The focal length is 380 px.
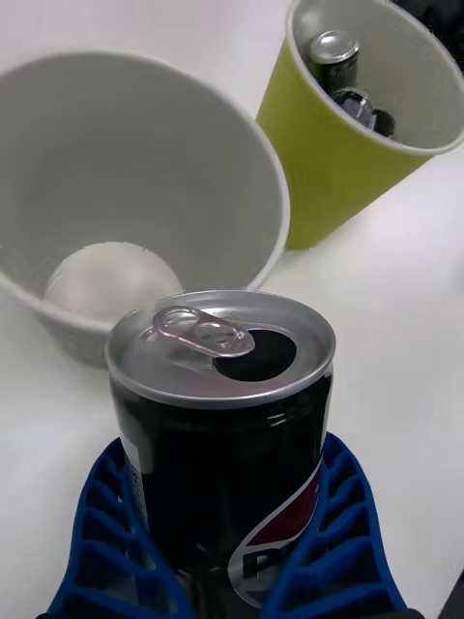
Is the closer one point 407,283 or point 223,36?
point 407,283

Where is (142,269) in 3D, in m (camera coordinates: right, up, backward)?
(-0.105, 0.050, -0.453)

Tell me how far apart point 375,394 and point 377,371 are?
31 millimetres

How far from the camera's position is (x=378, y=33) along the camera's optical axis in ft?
1.365

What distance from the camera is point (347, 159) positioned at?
344 millimetres

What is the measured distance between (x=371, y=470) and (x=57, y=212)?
45.0 cm

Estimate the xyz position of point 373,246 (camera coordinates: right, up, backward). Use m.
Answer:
(0.219, 0.100, -0.580)

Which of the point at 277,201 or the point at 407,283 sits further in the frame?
the point at 407,283

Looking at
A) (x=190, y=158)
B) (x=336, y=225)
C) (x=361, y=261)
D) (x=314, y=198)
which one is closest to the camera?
(x=190, y=158)

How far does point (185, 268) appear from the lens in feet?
1.434

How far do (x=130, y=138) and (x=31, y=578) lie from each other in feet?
1.276

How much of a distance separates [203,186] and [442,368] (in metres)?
0.429

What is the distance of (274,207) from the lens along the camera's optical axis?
10.50 inches

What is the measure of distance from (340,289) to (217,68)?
0.414 m

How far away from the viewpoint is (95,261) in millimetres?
437

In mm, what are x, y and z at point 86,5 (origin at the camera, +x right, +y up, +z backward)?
(-217, 461, -566)

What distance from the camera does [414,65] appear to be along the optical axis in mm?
421

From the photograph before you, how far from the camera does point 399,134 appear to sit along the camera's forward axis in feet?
1.451

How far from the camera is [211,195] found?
34.0cm

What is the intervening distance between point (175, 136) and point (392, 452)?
43.5 centimetres

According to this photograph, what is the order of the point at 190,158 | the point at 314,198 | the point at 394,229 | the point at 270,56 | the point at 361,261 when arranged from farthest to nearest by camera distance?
the point at 270,56 → the point at 394,229 → the point at 361,261 → the point at 314,198 → the point at 190,158

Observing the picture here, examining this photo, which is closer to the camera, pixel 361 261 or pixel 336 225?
pixel 336 225

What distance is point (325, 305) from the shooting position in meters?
0.515
